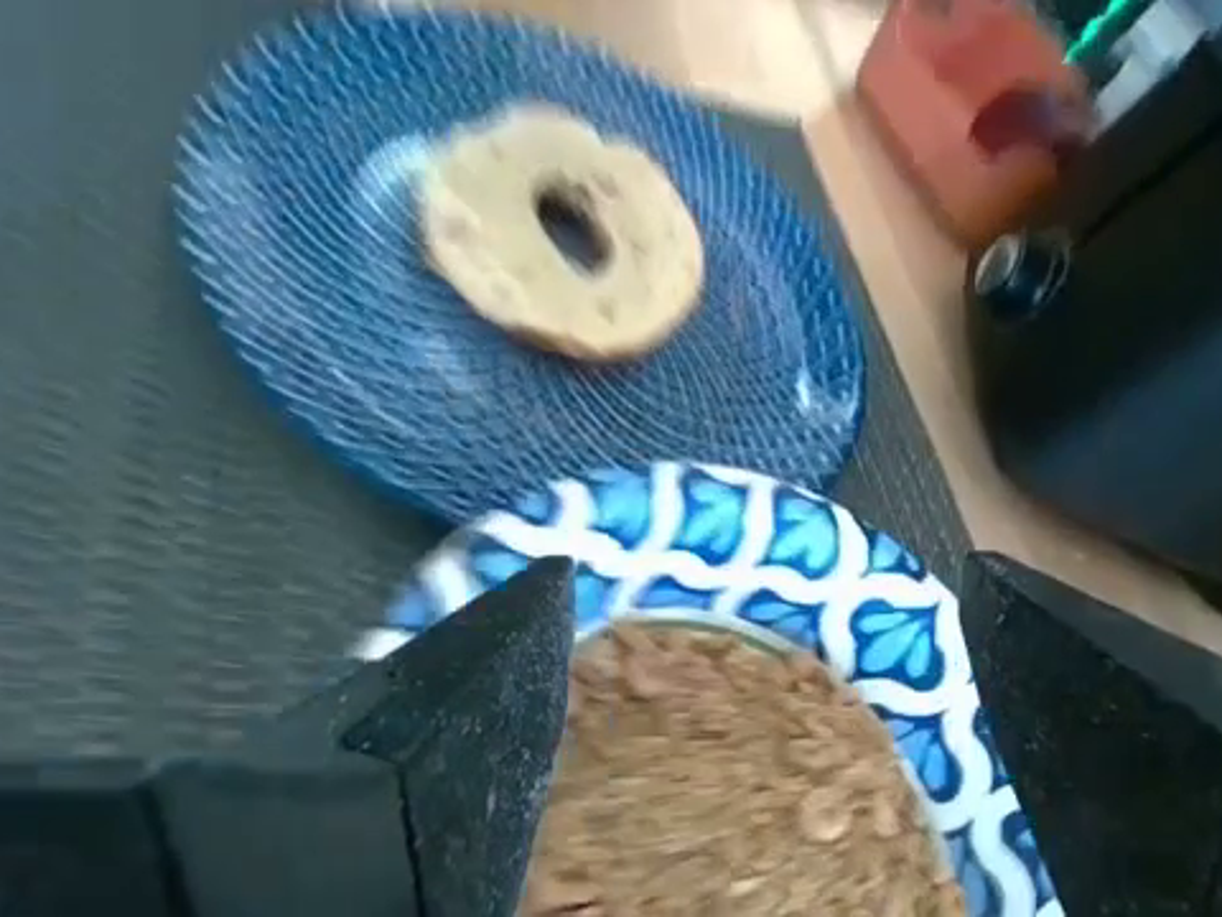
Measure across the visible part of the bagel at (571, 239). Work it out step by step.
Real size ≈ 8.9 cm
Edge pixels: (425, 166), (696, 302)
Size in pixels = √((696 − 425)² + (302 − 166)²) = 303 px
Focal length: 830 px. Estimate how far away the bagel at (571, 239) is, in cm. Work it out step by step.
Distance from the camera = focal length × real size ÷ size in pixels = 830 × 8.9 ÷ 303 = 24.4 cm
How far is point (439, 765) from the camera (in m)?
0.06
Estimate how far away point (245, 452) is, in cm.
20.1
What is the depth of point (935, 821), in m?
0.22
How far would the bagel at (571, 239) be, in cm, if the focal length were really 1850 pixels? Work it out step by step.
Distance from the camera = focal length × real size ÷ size in pixels = 1850 × 8.9 ÷ 303 = 54.3 cm
